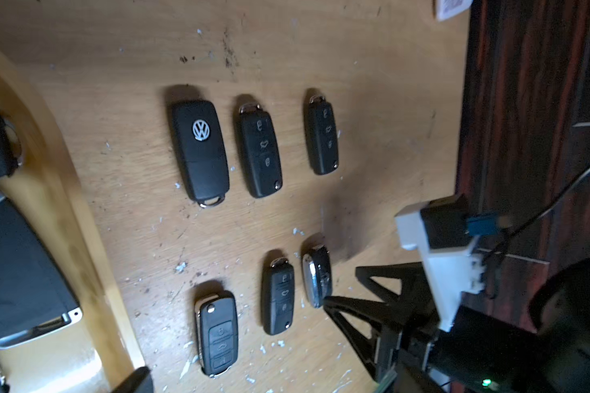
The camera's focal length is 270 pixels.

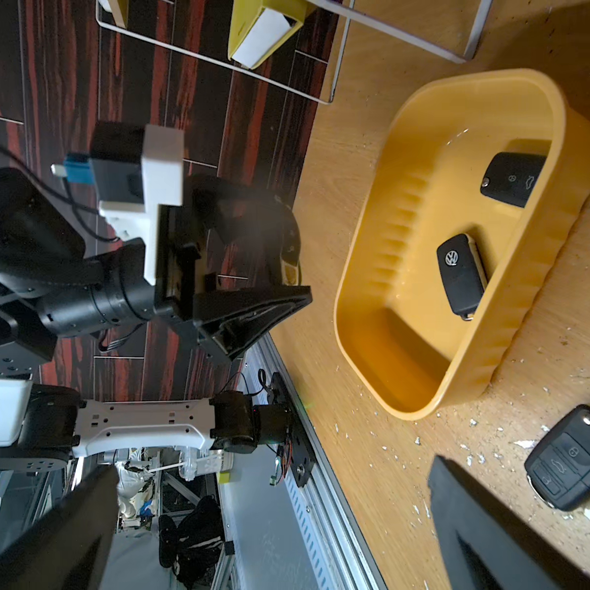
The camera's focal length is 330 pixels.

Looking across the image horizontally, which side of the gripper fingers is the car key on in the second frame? right
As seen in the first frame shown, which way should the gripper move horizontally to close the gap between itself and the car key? left
